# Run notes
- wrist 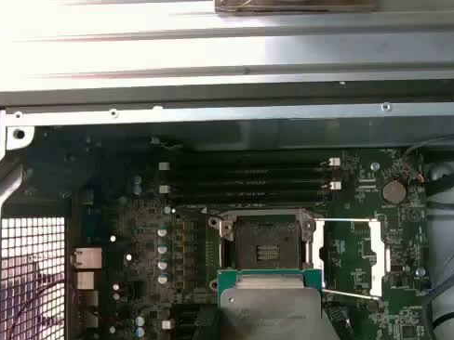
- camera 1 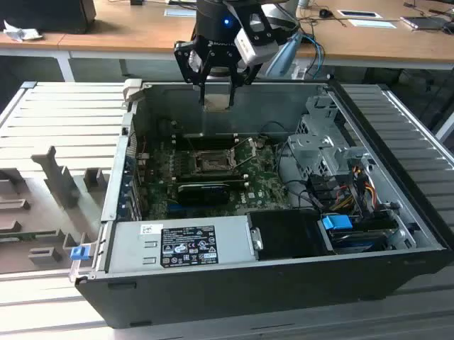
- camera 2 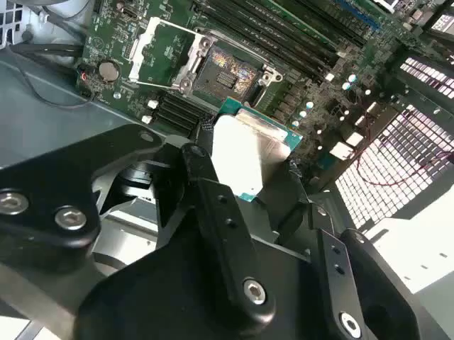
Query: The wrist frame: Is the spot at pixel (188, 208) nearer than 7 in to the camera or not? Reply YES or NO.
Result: NO
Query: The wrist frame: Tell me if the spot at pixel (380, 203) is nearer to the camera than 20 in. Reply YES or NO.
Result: YES
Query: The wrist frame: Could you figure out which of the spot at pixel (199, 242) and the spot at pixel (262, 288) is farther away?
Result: spot at pixel (199, 242)
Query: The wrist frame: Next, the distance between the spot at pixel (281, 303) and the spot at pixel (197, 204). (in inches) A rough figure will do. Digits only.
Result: 7
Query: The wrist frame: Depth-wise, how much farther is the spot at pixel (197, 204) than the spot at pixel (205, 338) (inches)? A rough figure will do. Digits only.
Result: 8
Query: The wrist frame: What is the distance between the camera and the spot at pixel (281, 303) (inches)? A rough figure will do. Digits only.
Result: 6
